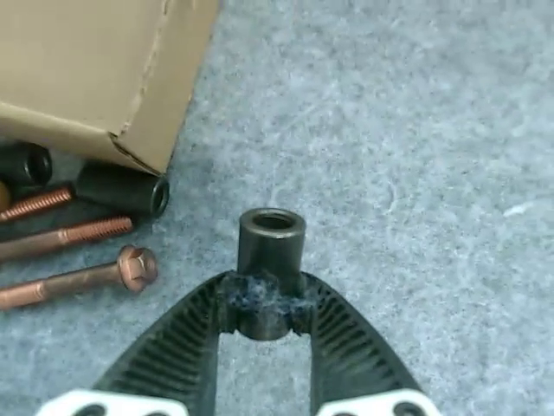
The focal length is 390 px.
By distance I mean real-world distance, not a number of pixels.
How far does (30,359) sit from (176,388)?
0.125m

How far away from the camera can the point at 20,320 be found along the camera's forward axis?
169 millimetres

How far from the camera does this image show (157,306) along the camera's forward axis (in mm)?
169

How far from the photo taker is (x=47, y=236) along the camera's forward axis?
16.6 centimetres

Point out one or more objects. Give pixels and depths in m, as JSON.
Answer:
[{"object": "black sleeve", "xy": [272, 243], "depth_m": 0.104}, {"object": "bolt", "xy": [82, 277], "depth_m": 0.162}]

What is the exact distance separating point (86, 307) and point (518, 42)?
230 mm

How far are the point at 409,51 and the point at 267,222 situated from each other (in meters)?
0.121

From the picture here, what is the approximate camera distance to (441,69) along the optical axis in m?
0.182

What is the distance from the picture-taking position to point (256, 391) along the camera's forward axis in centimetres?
16.4

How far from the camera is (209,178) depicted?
0.176 meters

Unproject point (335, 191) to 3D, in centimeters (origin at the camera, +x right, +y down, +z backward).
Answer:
(2.1, -0.7, -17.5)

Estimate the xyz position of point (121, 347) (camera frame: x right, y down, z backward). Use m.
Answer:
(-0.071, 0.059, -0.167)

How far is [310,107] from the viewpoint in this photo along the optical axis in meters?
0.180

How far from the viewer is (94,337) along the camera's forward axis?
0.168 m

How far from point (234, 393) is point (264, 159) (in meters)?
0.101
